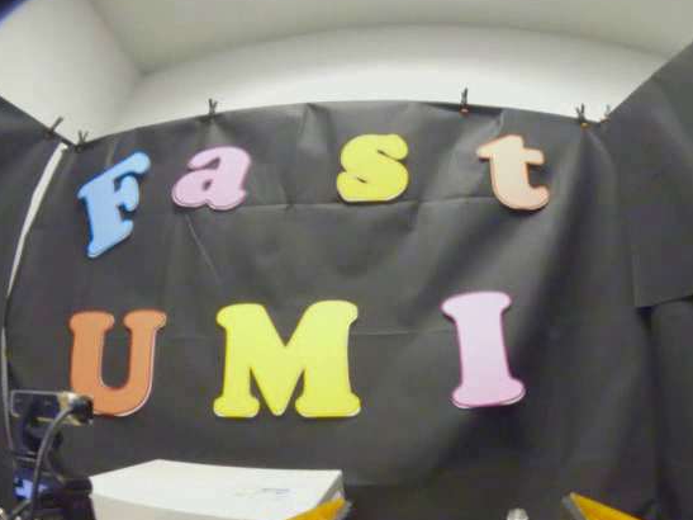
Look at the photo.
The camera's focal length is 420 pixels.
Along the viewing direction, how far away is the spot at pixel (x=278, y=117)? Roughly 123.7 centimeters
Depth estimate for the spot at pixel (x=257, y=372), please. Roughly 91.9 centimeters
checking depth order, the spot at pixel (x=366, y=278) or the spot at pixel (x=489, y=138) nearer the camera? The spot at pixel (x=366, y=278)
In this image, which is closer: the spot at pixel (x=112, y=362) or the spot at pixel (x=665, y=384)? The spot at pixel (x=665, y=384)
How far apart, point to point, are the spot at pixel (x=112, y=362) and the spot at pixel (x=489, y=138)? Roughly 126.2 centimeters
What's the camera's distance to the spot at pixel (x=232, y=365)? Roughly 93.3 centimeters
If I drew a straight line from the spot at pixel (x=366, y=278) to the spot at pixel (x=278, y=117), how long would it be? Roughly 68.6 centimeters
